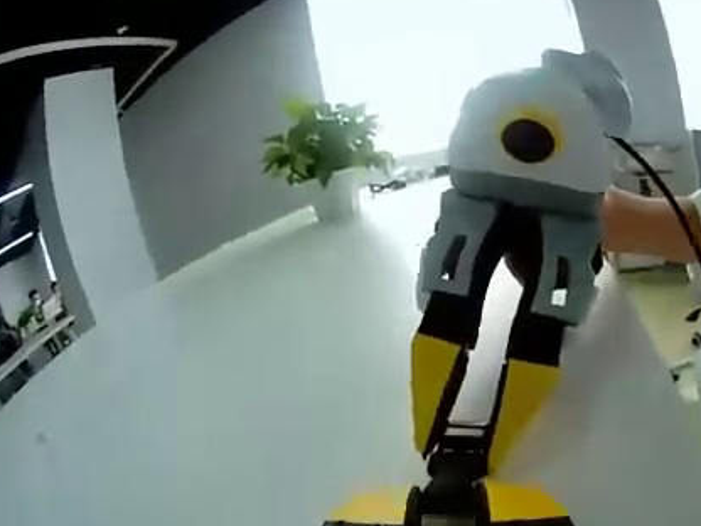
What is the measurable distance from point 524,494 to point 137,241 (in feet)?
12.72

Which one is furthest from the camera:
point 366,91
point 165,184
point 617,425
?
point 165,184

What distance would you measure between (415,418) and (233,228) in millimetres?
3295

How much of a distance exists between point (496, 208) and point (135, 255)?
3.75 meters

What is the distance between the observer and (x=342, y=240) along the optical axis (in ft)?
2.17

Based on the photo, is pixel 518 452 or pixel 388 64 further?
pixel 388 64

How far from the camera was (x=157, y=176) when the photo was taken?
133.75 inches

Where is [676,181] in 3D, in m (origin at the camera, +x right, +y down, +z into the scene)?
(1.975, -0.640, 1.514)

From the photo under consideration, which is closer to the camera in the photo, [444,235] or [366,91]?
[444,235]

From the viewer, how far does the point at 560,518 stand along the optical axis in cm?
6.2

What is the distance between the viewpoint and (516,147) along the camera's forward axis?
13.3 cm

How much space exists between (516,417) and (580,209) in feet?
0.33

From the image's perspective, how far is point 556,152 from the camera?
0.12 metres

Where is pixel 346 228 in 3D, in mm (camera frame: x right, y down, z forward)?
(-10, -74, 773)

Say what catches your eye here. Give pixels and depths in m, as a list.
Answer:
- buckle [455, 461]: 0.122 m

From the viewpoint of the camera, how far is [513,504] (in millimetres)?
74

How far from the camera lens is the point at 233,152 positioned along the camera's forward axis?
2.93 metres

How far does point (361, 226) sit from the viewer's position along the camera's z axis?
2.437 ft
